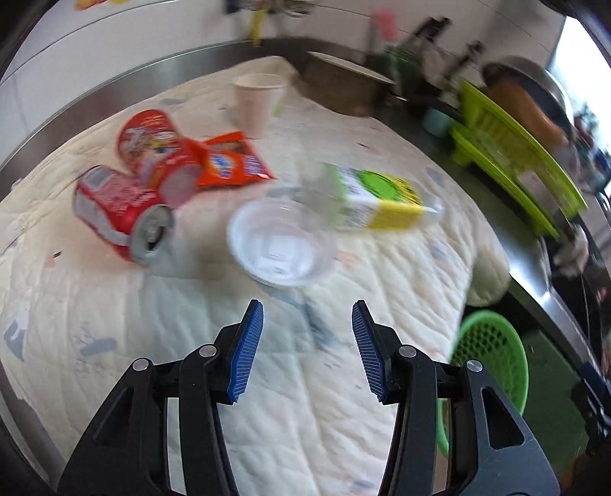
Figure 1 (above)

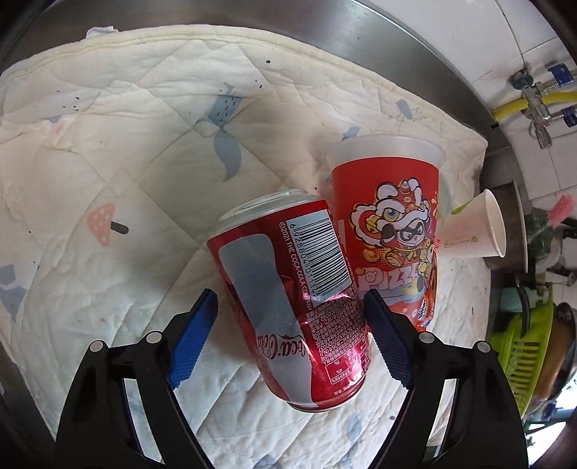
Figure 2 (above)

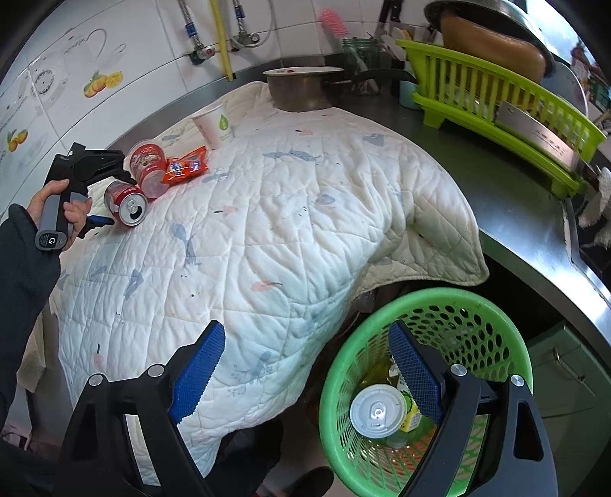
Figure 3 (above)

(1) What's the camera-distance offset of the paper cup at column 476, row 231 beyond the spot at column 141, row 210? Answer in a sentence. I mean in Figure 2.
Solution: From the viewpoint, the paper cup at column 476, row 231 is farther than the spot at column 141, row 210 by approximately 2.0 inches.
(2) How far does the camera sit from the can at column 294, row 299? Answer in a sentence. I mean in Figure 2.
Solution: The camera is separated from the can at column 294, row 299 by 3.3 inches.
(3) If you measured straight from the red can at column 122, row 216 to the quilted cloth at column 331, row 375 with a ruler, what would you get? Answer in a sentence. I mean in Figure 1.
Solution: The quilted cloth at column 331, row 375 lies at a distance from the red can at column 122, row 216 of about 8.0 inches.
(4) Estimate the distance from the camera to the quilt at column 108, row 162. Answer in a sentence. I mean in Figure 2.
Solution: From the look of it, the quilt at column 108, row 162 is 4.3 inches from the camera.
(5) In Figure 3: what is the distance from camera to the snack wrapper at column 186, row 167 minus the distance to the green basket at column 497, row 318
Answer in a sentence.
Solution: The depth of the snack wrapper at column 186, row 167 exceeds that of the green basket at column 497, row 318 by 4.6 inches.
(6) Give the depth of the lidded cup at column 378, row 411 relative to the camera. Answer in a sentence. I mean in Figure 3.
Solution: The z-distance from the camera to the lidded cup at column 378, row 411 is 12.5 inches.
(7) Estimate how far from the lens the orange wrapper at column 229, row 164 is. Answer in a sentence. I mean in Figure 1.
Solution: The distance between the lens and the orange wrapper at column 229, row 164 is 8.9 inches.
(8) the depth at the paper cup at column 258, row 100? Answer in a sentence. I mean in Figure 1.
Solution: From where the picture was taken, the paper cup at column 258, row 100 is about 9.8 inches away.
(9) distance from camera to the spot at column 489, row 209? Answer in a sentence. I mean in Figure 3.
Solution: Looking through the camera, the spot at column 489, row 209 is about 9.3 inches away.
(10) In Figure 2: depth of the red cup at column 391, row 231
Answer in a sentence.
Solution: The distance from the camera to the red cup at column 391, row 231 comes out to 4.3 inches.
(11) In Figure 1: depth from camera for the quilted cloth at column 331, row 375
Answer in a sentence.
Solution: The z-distance from the camera to the quilted cloth at column 331, row 375 is 6.5 inches.
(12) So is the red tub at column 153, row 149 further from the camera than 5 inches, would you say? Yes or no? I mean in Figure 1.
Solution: Yes
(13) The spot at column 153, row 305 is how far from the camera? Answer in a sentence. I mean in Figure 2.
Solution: The spot at column 153, row 305 lies at roughly 4.4 inches from the camera.
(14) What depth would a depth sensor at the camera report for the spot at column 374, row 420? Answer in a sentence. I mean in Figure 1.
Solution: Looking through the camera, the spot at column 374, row 420 is about 5.8 inches away.
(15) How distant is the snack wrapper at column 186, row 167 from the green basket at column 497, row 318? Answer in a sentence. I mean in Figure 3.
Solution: The actual distance between the green basket at column 497, row 318 and the snack wrapper at column 186, row 167 is close to 20.3 inches.
